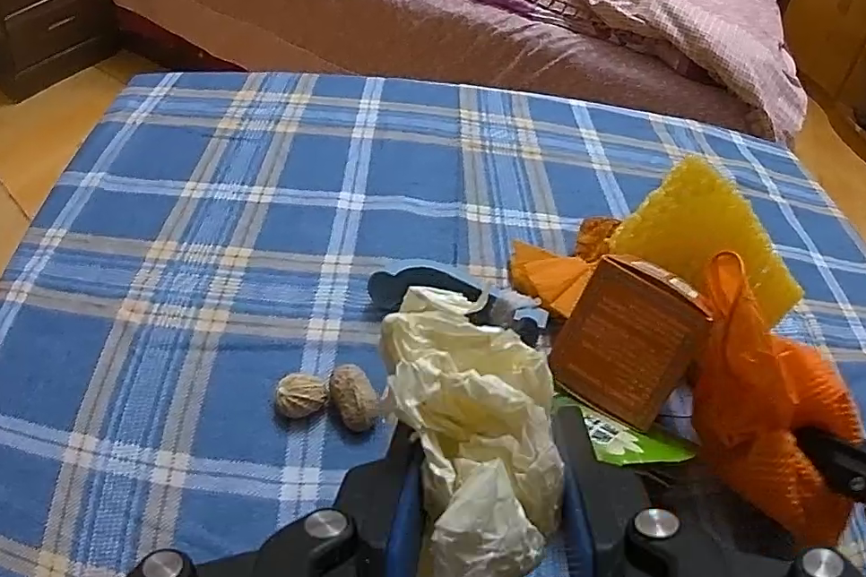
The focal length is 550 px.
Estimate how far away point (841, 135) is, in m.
2.257
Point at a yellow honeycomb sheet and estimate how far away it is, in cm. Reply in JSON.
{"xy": [721, 233], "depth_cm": 21.5}
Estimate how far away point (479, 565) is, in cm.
8.3
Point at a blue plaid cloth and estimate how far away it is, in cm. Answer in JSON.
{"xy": [219, 243], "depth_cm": 23.5}
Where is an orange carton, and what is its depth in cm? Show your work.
Pixel: (627, 345)
Edge pixels: (570, 308), (688, 369)
Apparent size = √((688 - 570)² + (369 - 308)²) = 133 px
True size ≈ 4.6 cm
Distance = focal length · true size / apparent size = 550 · 4.6 / 133 = 19.0 cm
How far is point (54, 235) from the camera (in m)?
0.211
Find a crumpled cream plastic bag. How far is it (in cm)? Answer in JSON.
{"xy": [479, 403], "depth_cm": 9.7}
